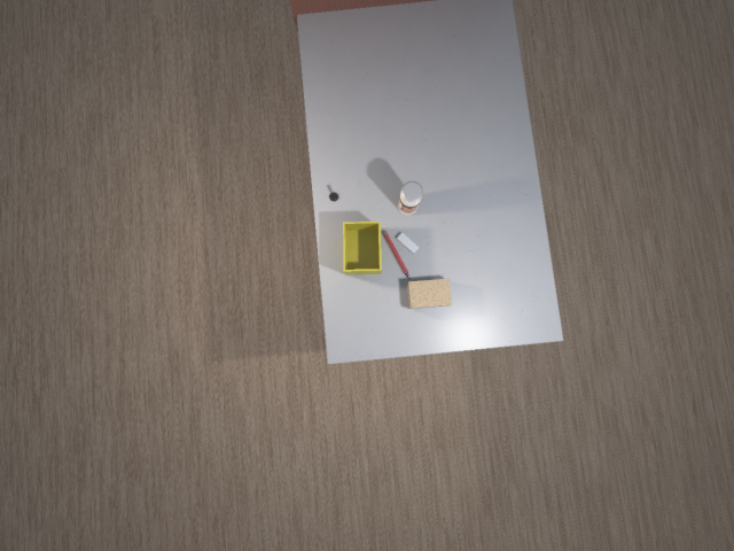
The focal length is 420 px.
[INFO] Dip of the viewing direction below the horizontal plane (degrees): 84
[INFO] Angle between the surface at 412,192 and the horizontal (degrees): 1
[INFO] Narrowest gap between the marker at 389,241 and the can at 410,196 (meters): 0.07
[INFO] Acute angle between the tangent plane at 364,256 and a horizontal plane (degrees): 0
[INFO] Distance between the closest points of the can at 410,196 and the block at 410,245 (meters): 0.05
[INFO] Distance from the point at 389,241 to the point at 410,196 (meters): 0.16
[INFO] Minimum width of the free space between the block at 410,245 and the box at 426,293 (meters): 0.08
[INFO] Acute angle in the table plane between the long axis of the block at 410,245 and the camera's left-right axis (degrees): 42
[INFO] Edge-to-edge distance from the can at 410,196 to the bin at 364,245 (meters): 0.07
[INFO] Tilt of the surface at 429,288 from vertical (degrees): 90
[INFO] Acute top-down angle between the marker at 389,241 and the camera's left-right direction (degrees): 62
